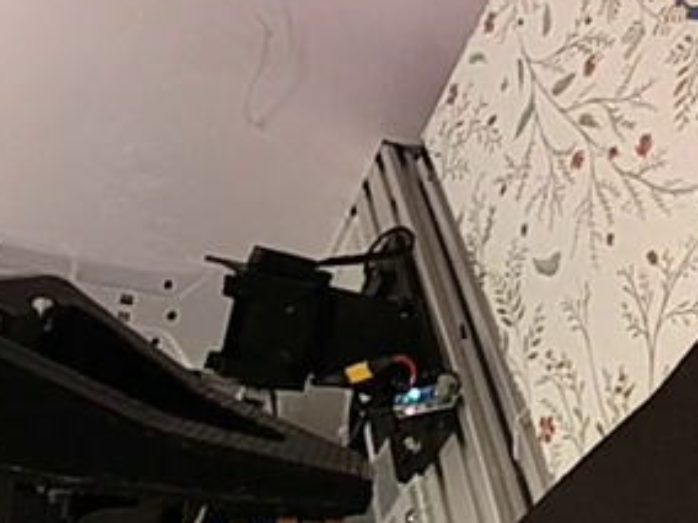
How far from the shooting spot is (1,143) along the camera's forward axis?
69.3 centimetres

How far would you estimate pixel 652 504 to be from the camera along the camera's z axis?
315 millimetres

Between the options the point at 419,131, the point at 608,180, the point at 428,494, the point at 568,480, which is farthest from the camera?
the point at 419,131

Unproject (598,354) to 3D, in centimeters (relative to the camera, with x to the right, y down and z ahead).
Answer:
(11.9, 4.3, 38.6)

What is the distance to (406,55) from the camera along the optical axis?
69.0 cm

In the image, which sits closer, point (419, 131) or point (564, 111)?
point (564, 111)

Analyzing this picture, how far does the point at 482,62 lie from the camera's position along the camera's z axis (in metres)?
0.584

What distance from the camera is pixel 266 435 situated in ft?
0.434

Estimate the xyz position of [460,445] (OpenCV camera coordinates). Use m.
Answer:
(0.067, 0.109, 0.486)

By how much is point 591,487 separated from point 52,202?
1.848 ft

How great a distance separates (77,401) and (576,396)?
32.6 cm

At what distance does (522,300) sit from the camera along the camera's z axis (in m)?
0.463

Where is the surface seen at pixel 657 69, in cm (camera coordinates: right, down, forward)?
(15.3, -9.7, 39.2)

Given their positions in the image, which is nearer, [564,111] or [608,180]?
[608,180]

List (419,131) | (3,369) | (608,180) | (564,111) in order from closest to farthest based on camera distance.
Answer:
(3,369) → (608,180) → (564,111) → (419,131)

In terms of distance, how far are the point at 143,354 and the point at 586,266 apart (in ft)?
1.029

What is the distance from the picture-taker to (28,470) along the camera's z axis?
105 millimetres

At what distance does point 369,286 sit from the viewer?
2.094 feet

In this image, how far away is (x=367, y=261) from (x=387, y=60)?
191mm

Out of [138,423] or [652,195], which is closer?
[138,423]

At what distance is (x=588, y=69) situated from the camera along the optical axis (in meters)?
0.452

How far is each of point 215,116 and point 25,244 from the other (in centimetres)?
22.6

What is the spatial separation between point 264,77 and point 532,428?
395 millimetres
